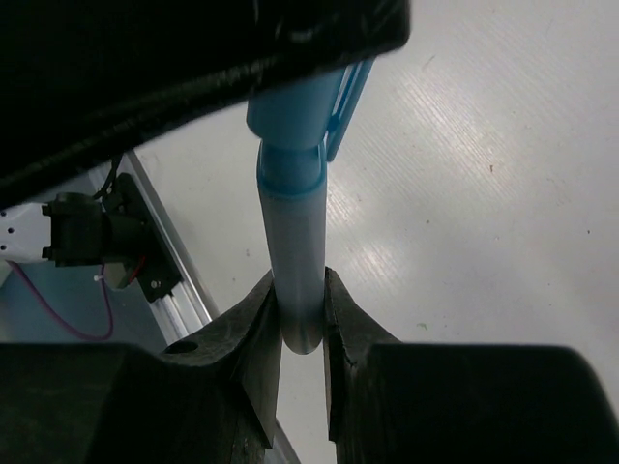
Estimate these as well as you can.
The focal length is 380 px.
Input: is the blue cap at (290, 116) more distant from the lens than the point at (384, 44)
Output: Yes
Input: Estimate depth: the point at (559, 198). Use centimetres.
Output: It's 32.4 cm away.
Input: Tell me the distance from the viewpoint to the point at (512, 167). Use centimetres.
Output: That's 34.3 cm.
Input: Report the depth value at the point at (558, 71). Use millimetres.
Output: I'd estimate 328 mm.
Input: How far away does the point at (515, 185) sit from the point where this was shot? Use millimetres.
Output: Somewhere near 340 mm.
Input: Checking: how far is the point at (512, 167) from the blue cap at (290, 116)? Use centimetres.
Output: About 33.1 cm apart.
